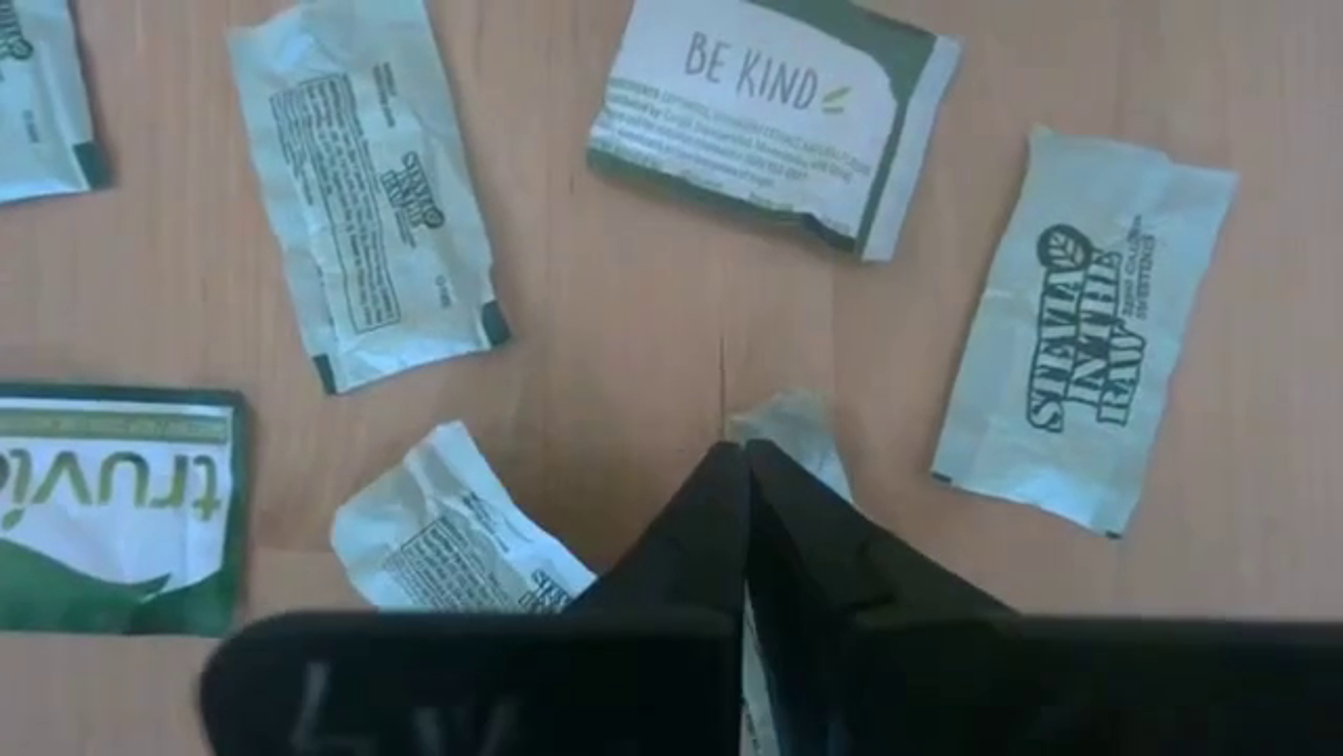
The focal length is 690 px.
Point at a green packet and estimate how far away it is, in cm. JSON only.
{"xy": [771, 103], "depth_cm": 10.8}
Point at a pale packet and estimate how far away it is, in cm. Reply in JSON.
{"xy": [441, 547], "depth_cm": 10.8}
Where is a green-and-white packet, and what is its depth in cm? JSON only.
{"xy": [53, 164], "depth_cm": 11.0}
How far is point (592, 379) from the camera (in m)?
0.11
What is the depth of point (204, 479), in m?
0.11
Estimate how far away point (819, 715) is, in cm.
6.7
